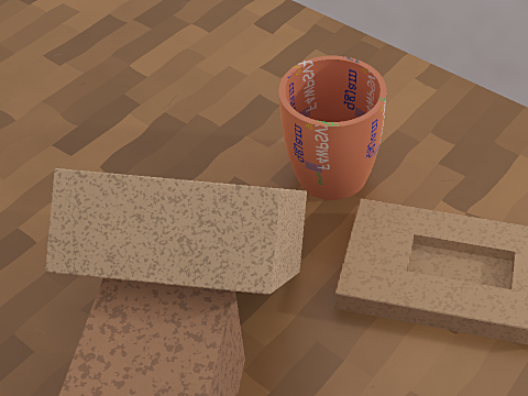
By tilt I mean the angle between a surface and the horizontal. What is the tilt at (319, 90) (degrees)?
87°
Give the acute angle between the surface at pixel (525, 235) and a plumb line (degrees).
90°
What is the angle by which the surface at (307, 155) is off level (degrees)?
86°
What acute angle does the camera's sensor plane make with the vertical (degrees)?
48°
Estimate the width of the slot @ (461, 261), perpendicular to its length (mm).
25 mm
